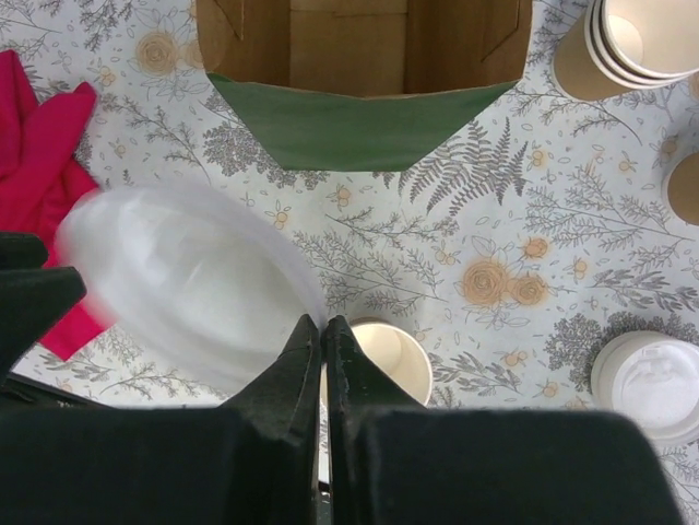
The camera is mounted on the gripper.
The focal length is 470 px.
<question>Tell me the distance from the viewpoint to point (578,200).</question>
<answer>43.8 centimetres.</answer>
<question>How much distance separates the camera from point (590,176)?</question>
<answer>43.7 centimetres.</answer>
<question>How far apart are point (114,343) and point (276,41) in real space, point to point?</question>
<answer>31.5 centimetres.</answer>
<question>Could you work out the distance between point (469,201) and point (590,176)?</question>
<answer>11.1 centimetres.</answer>
